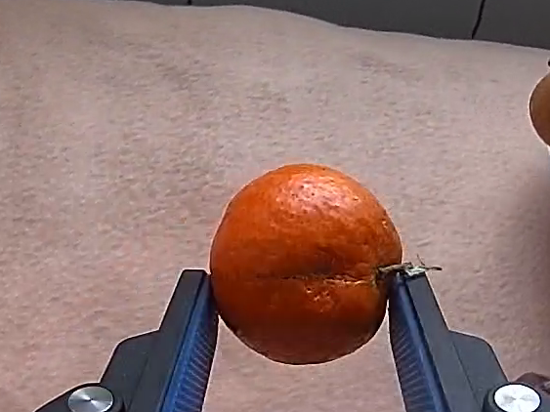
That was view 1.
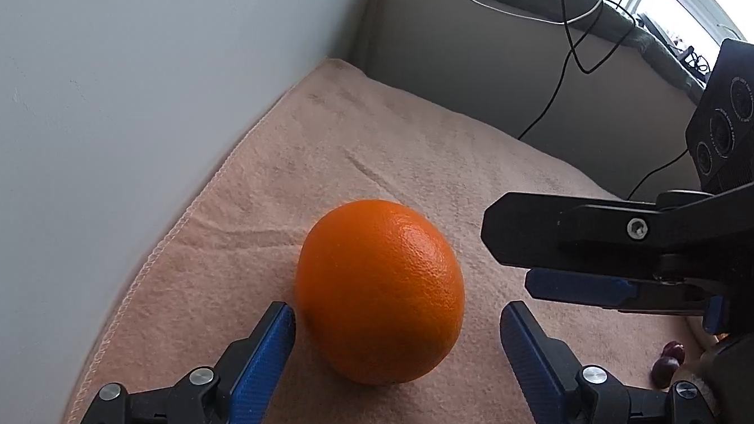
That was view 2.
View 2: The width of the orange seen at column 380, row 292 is 5.9 centimetres.
